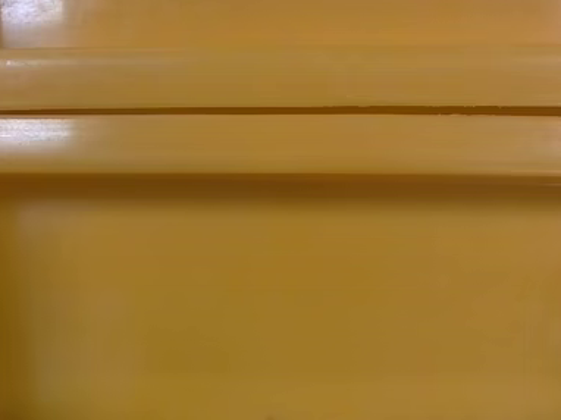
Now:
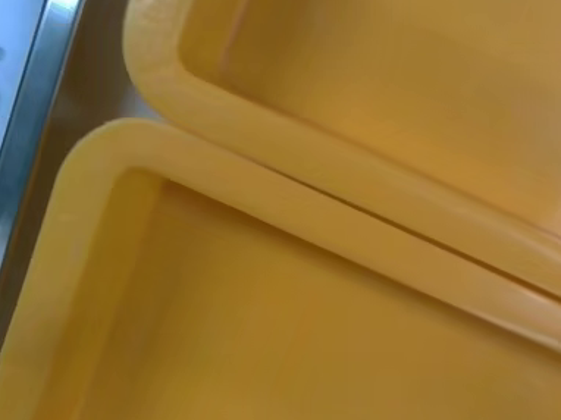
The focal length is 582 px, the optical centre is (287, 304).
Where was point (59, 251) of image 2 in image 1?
out of view
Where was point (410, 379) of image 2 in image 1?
[287, 291]
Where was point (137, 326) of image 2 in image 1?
out of view
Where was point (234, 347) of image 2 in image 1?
[93, 332]
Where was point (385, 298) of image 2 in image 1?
[217, 216]
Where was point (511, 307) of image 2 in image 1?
[263, 150]
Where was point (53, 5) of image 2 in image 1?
out of view
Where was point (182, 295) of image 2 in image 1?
[19, 301]
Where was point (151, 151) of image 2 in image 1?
out of view
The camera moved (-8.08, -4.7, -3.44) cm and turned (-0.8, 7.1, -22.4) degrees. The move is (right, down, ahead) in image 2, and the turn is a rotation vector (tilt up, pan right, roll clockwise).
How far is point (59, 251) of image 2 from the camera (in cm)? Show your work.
In image 1: out of view, so can't triangulate
Depth by eye ~ 18.2 cm
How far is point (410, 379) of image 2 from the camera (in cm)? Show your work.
In image 1: (287, 291)
Lens distortion: small
With the camera's turn undone = (287, 291) rotated by (0.8, -7.1, 22.4) degrees = (223, 270)
Shift in x = 223 - 410 = -187 px
Pixels from centre = 223 - 287 = -64 px
Depth = (focal length * move right - pixels from centre * move ahead) / shift = (582 * (-8.08) - (-64) * (-3.44)) / (-187) = (-4702.56 - 220.16) / (-187) = -4922.72 / (-187) = 26.3 cm
